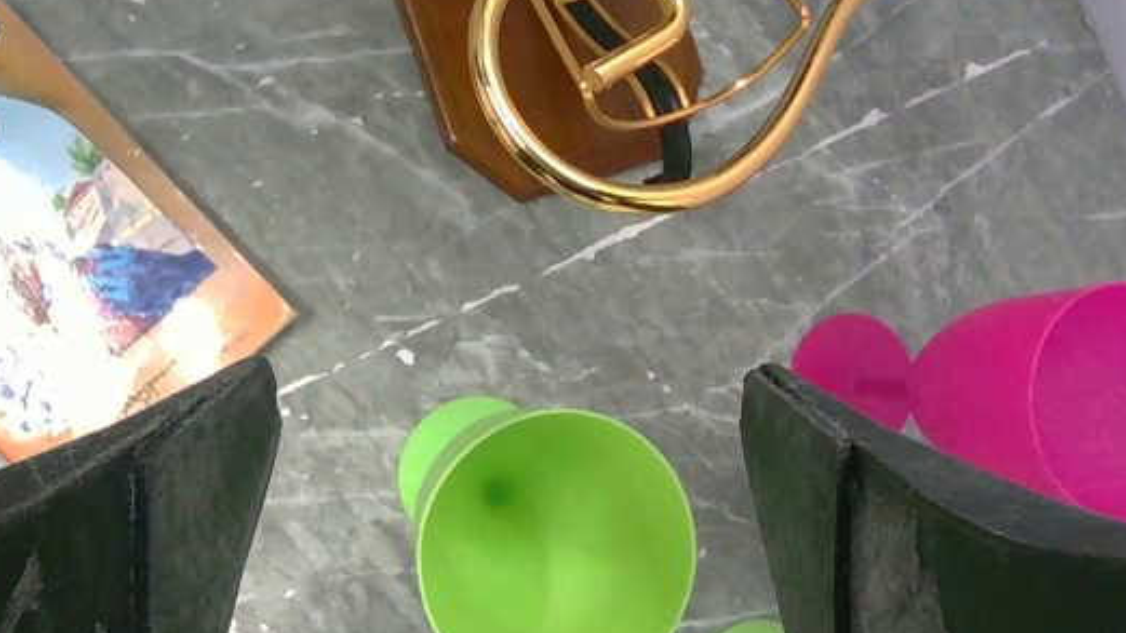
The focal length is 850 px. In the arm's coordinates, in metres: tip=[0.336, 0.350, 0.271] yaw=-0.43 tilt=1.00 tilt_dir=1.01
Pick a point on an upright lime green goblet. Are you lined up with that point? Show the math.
Upright lime green goblet: at (547, 551)
Where the gripper would land if lowered straight down: (421, 364)
Offset right in the image ~ 0.045 m
Offset up in the image ~ -0.071 m
Image right, in the arm's axes = (cos(yaw), sin(yaw)) = (cos(-0.43), sin(-0.43)) = (0.909, -0.417)
Image up, in the arm's axes = (-sin(yaw), cos(yaw)) = (0.417, 0.909)
Move = offset right * image right + offset up * image up = 0.045 * (0.909, -0.417) + (-0.071) * (0.417, 0.909) = (0.011, -0.083) m
Target = tip + move = (0.336, 0.350) + (0.011, -0.083) = (0.347, 0.267) m
Distance to move = sqrt(0.011**2 + (-0.083)**2) = 0.084 m
Lined up (within 0.02 m)? 0.084 >= 0.02, so no
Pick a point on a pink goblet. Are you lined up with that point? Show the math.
Pink goblet: at (1055, 400)
Where the gripper would land if lowered straight down: (421, 364)
Offset right in the image ~ 0.253 m
Offset up in the image ~ -0.013 m
Image right, in the arm's axes = (cos(yaw), sin(yaw)) = (cos(-0.43), sin(-0.43)) = (0.909, -0.417)
Image up, in the arm's axes = (-sin(yaw), cos(yaw)) = (0.417, 0.909)
Move = offset right * image right + offset up * image up = 0.253 * (0.909, -0.417) + (-0.013) * (0.417, 0.909) = (0.225, -0.117) m
Target = tip + move = (0.336, 0.350) + (0.225, -0.117) = (0.561, 0.233) m
Distance to move = sqrt(0.225**2 + (-0.117)**2) = 0.254 m
Lined up (within 0.02 m)? 0.254 >= 0.02, so no
